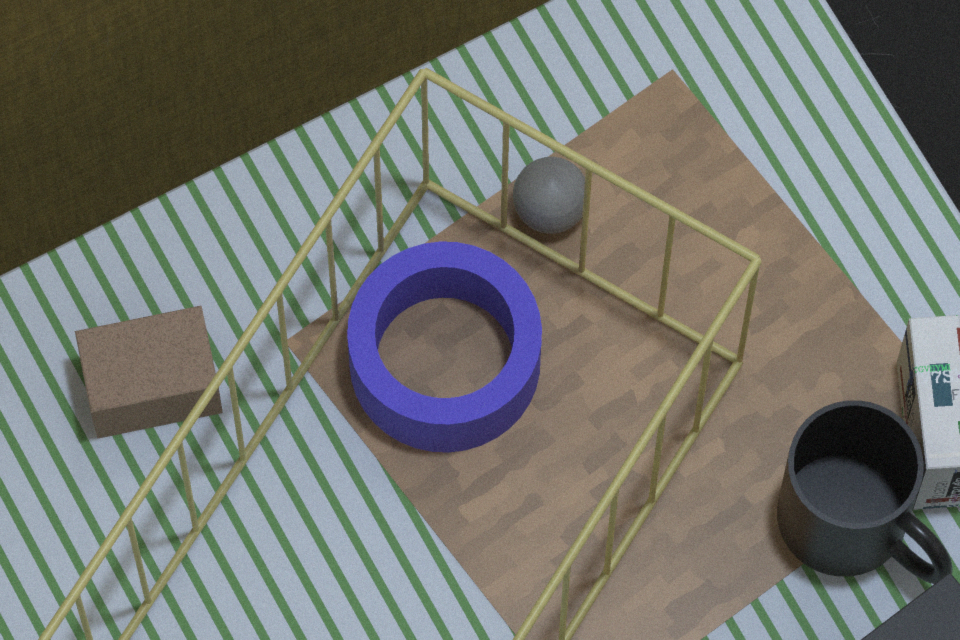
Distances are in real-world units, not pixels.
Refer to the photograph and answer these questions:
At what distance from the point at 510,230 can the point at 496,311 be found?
52 millimetres

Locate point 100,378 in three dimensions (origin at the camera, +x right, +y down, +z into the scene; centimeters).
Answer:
(-20.6, 3.2, 233.5)

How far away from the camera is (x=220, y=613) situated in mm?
2337

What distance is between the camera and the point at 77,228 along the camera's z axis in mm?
2804

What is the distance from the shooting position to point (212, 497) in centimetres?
235.4

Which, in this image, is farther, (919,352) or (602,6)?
(602,6)

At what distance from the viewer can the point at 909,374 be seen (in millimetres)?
2335

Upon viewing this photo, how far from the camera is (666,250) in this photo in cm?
229.4

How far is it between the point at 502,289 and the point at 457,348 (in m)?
0.057

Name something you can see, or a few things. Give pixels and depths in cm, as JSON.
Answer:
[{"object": "mug", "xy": [856, 494], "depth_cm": 235.7}, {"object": "ball", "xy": [549, 195], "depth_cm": 237.7}]

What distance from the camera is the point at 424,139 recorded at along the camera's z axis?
2.356 meters

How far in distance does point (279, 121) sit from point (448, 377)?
1.572 feet

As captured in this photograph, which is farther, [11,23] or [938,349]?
[11,23]

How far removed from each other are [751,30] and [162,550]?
1.483 ft

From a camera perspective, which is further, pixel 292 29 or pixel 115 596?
pixel 292 29

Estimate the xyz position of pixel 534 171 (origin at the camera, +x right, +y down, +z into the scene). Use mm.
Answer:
(30, -82, 2384)

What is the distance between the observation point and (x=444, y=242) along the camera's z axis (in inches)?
92.90

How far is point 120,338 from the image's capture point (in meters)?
2.343
